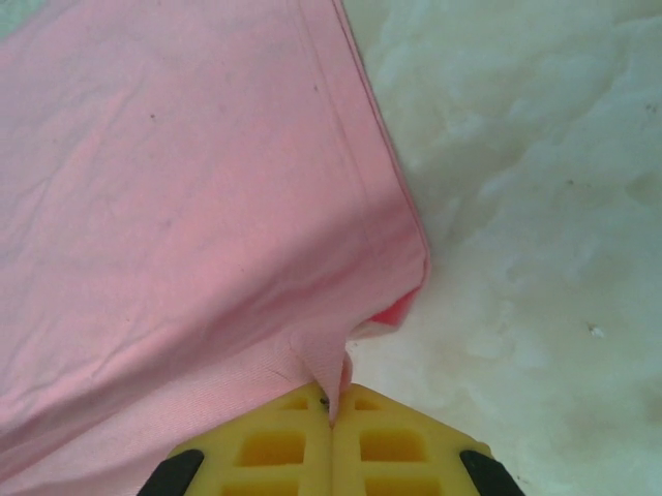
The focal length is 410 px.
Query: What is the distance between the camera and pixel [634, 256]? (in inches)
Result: 6.0 in.
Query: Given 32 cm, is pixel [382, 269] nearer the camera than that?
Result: Yep.
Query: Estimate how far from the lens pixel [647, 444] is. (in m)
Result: 0.144 m.
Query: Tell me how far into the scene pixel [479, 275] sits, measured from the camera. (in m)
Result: 0.173 m.
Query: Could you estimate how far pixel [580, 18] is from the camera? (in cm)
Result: 17.0 cm.
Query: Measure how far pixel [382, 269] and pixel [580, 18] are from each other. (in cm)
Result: 13.6 cm.
